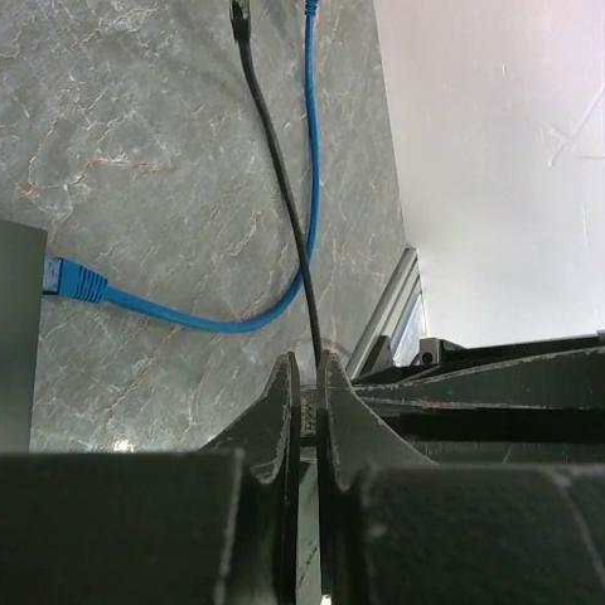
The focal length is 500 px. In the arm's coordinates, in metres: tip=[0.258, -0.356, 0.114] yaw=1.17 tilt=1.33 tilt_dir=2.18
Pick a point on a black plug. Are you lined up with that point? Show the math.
Black plug: at (243, 18)
Where the gripper would land if it went straight down: (70, 362)
Error right in the picture ≈ 0.103 m
Error up in the picture ≈ 0.206 m
Picture right, in the arm's axes = (cos(yaw), sin(yaw)) = (cos(1.17), sin(1.17)) = (0.390, 0.921)
Picture up, in the arm's axes = (-sin(yaw), cos(yaw)) = (-0.921, 0.390)
Move = error right * picture right + error up * picture up = 0.103 * (0.390, 0.921) + 0.206 * (-0.921, 0.390) = (-0.150, 0.175) m
Target = tip + move = (0.258, -0.356) + (-0.150, 0.175) = (0.108, -0.181) m
Length of the move = sqrt((-0.150)^2 + 0.175^2) = 0.230 m
Lined up (within 0.02 m)? 0.230 >= 0.02, so no
